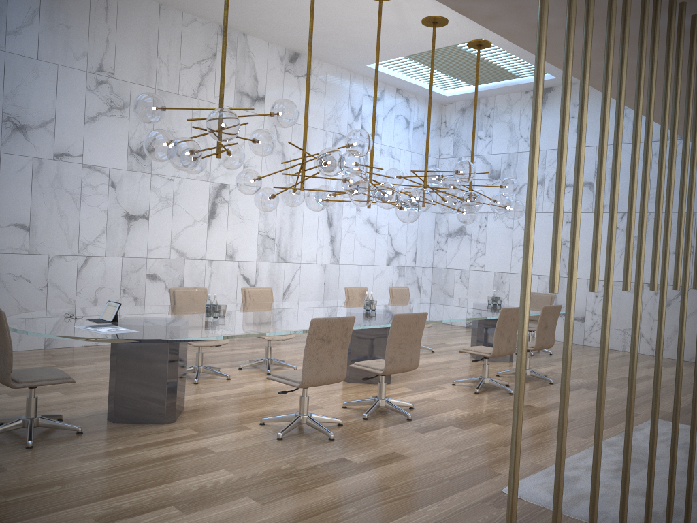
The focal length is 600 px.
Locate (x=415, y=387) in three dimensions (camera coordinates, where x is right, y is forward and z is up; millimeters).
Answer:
(773, 6959, -1456)

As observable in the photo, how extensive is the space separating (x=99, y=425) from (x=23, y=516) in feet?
5.42

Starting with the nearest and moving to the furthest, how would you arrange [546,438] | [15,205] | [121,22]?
1. [546,438]
2. [15,205]
3. [121,22]

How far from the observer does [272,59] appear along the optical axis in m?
10.4

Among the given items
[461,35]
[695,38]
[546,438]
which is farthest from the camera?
[461,35]

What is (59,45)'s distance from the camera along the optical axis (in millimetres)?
7922

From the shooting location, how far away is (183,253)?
9.37 meters

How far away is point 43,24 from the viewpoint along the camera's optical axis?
306 inches

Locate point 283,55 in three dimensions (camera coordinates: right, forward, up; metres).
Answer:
(-1.13, 10.53, 3.59)

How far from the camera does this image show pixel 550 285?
1493 mm

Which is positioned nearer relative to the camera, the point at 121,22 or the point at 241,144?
the point at 121,22

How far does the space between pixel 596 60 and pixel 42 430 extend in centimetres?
462

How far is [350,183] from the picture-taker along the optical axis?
5.97 m

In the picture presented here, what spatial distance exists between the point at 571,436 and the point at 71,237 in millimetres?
6647

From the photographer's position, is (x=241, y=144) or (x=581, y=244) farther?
(x=581, y=244)

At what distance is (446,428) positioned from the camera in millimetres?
5413

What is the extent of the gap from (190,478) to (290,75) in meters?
8.22

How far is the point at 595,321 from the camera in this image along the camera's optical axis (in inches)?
443

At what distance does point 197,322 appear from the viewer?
5.28 m

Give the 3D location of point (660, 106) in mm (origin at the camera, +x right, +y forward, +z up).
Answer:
(1854, 3586, 920)

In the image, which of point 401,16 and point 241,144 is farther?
point 241,144

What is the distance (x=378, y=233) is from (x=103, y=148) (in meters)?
5.86

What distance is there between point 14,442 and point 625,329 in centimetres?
984
